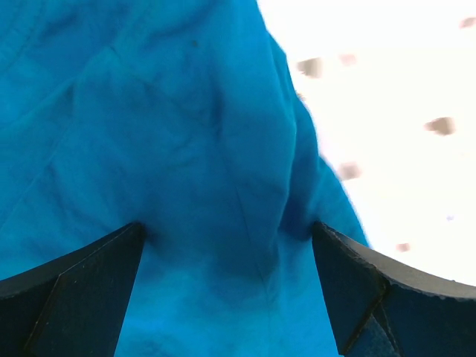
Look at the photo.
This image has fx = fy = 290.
Relative to my fingers, the cloth at pixel (154, 113) is on my left.
Depth-wise, along the approach, the cloth at pixel (154, 113) lies in front of the fingers by 1.0 in.
